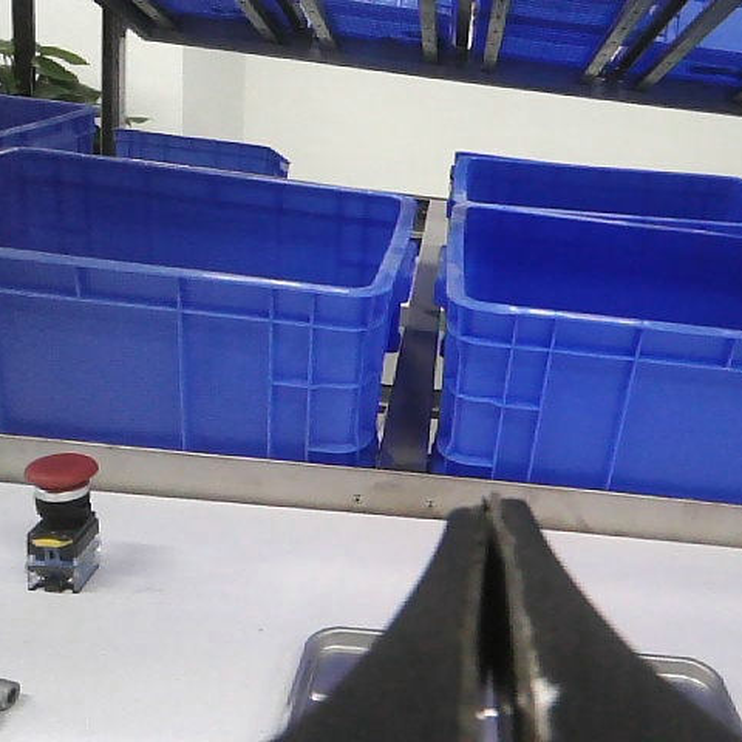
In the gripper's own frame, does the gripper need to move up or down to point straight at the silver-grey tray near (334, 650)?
Move down.

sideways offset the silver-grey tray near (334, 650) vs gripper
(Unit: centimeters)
8.5 cm left.

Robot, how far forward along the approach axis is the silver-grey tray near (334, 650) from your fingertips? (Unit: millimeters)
248 mm more.

